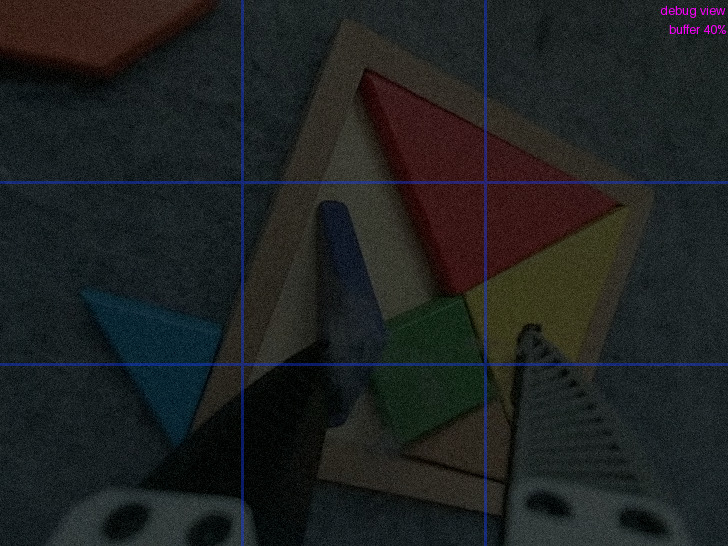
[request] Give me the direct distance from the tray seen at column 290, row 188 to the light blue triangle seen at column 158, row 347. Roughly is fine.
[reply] roughly 5 centimetres
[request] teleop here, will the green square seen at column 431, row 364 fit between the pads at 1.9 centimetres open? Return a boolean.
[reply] false
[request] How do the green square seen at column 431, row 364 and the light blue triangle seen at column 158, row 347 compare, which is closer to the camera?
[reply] the light blue triangle
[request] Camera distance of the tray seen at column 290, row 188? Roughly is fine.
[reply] roughly 14 centimetres
